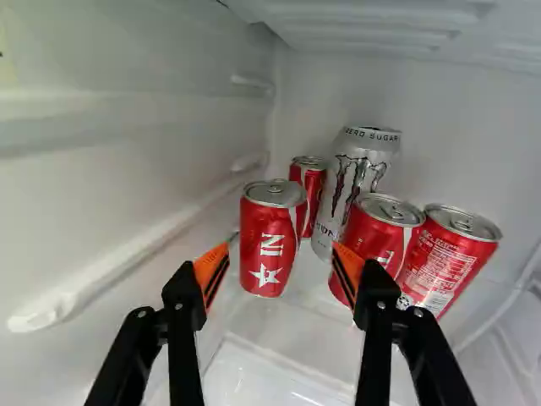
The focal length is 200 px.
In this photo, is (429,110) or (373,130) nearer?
(373,130)

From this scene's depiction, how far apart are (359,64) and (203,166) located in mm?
208

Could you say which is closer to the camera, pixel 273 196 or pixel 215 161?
pixel 273 196

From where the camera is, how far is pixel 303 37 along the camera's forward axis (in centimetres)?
18.4

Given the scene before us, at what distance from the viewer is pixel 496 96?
0.20 m

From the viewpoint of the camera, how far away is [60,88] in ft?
0.26

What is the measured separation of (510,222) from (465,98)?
16.5 centimetres

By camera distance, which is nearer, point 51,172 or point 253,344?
point 51,172

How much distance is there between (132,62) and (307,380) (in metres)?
0.38

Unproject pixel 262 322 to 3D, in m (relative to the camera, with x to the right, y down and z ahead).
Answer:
(-0.028, 0.183, 0.333)

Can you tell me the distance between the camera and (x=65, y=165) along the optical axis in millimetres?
87

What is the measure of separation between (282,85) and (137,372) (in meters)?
0.30

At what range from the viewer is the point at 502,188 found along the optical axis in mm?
232

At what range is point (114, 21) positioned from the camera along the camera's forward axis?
0.09m

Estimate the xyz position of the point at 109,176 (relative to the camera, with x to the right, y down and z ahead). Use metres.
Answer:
(-0.090, -0.019, 0.106)

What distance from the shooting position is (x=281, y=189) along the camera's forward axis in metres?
0.17

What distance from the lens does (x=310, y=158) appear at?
272 millimetres
